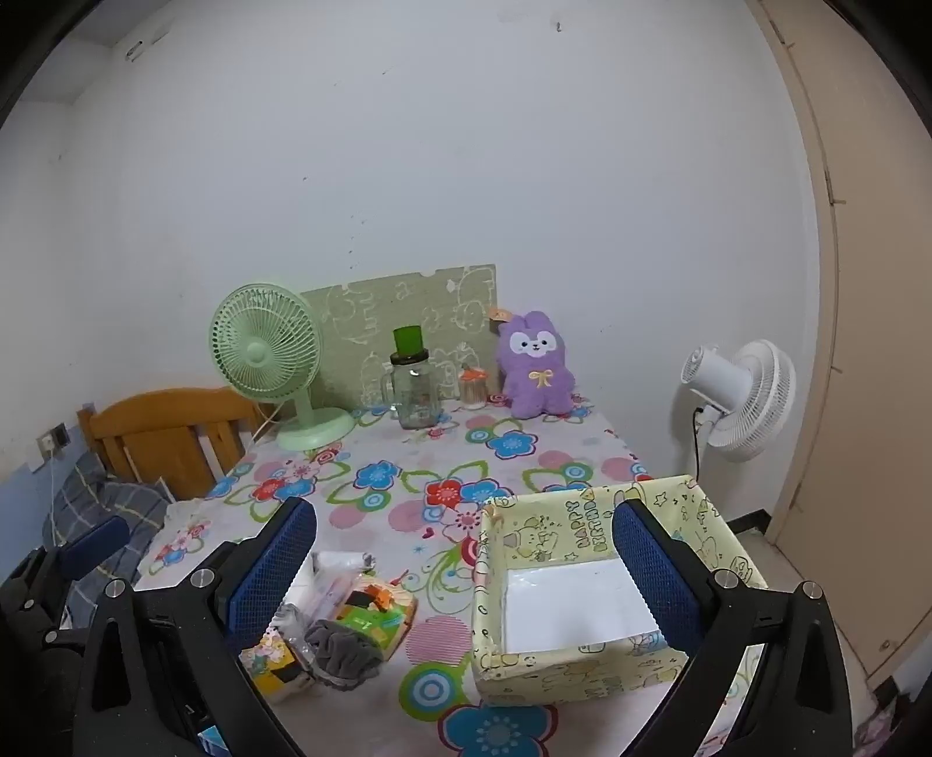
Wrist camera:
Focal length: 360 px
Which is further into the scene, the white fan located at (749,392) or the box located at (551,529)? white fan
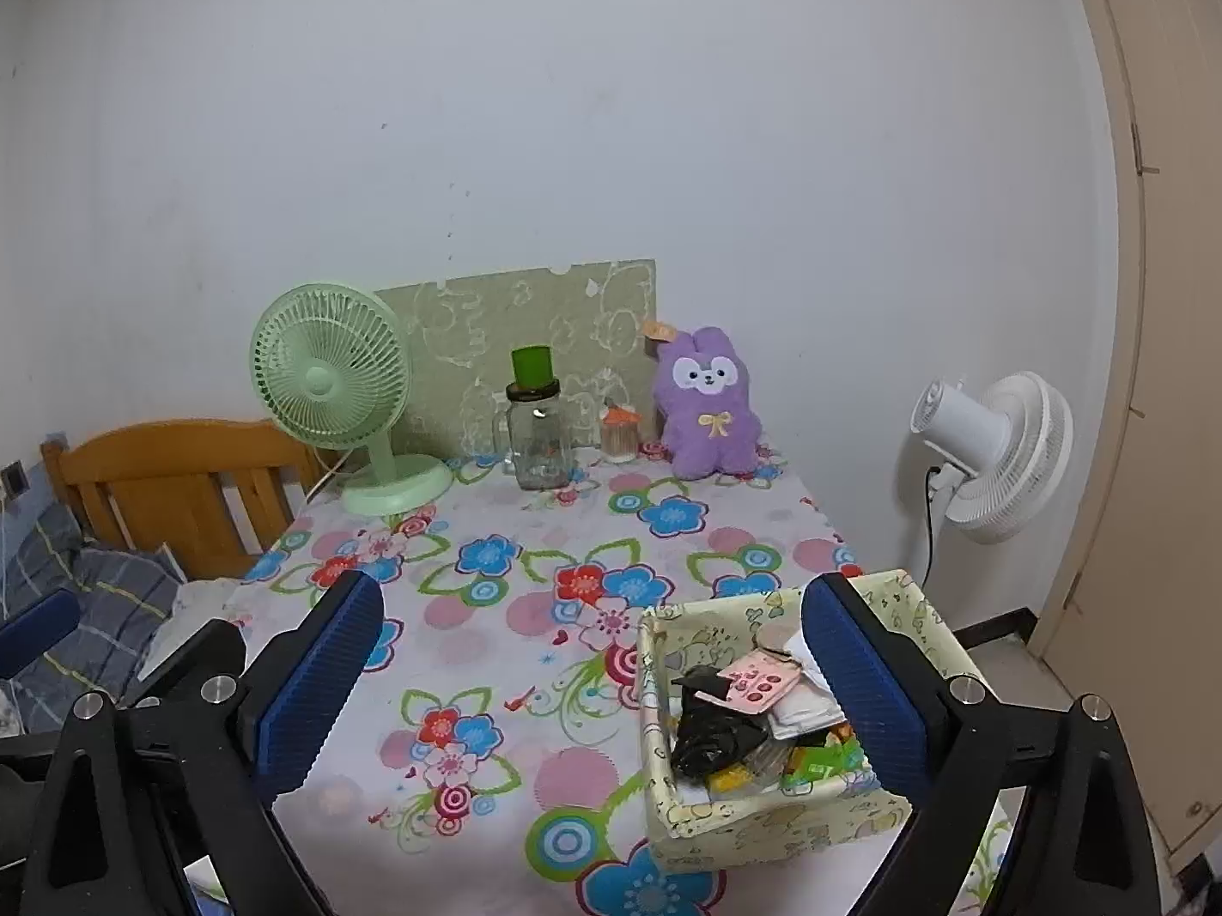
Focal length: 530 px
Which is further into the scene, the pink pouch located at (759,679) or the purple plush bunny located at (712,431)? purple plush bunny
